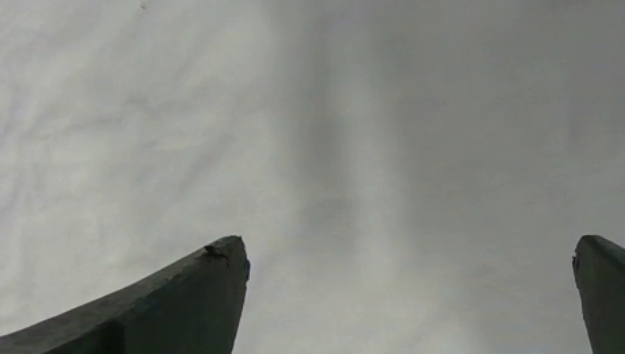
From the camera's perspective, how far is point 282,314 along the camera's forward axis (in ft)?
0.740

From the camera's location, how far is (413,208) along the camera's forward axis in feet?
0.618

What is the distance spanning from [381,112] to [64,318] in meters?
0.112

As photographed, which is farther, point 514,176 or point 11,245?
point 11,245

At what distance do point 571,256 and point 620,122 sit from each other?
0.044 metres

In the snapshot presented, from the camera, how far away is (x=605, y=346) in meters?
0.118

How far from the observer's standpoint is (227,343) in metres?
0.141

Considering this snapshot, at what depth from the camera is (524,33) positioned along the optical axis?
15.8cm

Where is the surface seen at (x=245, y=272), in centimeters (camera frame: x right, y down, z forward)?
(-1.7, 2.5, 15.9)

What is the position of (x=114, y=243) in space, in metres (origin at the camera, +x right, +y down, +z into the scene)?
(-0.079, 0.027, 0.254)

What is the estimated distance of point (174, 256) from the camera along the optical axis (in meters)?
0.241

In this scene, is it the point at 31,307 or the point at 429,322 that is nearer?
the point at 429,322

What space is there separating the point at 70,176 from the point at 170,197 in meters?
0.048

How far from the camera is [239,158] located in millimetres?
214

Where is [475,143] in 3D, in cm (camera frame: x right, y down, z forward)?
(5.0, -1.0, 17.3)

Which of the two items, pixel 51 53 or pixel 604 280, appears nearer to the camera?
pixel 604 280

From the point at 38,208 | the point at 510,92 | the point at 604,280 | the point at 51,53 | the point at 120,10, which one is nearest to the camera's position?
the point at 604,280

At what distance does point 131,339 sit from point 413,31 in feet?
0.387

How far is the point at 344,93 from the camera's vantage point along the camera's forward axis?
18.8cm

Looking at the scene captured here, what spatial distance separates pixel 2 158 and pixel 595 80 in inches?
9.39

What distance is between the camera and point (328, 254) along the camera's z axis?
0.209 metres

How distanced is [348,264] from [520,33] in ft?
0.319

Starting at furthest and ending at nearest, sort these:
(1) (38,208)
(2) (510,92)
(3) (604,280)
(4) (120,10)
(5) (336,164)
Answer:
(1) (38,208) > (4) (120,10) > (5) (336,164) > (2) (510,92) > (3) (604,280)
